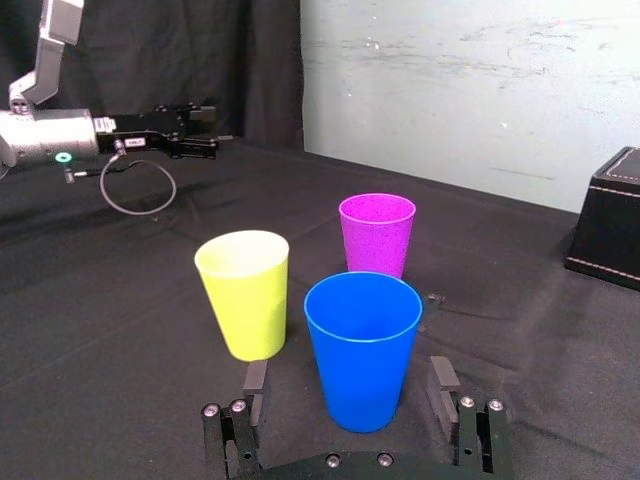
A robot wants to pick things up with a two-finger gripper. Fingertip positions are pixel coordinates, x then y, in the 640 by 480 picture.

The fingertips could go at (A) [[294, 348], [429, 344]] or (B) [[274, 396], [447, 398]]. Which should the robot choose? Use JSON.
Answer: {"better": "A", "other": "slips"}

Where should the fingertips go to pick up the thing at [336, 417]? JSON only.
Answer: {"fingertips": [[289, 337], [435, 343]]}

